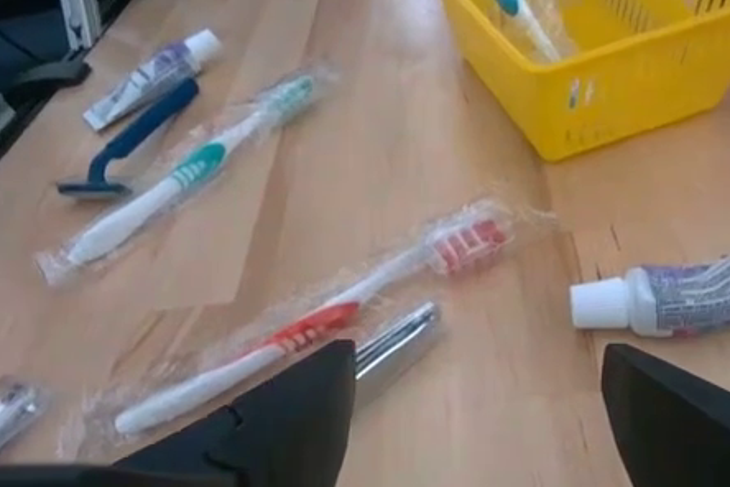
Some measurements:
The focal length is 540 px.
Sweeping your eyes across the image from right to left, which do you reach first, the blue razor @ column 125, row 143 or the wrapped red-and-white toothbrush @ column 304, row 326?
The wrapped red-and-white toothbrush.
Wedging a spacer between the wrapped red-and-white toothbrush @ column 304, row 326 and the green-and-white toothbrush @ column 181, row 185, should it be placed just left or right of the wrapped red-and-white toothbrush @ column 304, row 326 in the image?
Left.
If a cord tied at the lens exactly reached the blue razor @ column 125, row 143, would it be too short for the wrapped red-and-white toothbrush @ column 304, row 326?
No.
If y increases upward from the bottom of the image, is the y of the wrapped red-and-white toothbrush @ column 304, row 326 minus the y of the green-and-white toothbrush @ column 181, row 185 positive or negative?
Negative.
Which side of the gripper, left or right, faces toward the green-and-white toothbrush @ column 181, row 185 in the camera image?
Left.
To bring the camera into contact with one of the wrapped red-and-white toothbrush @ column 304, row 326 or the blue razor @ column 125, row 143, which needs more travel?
The blue razor.
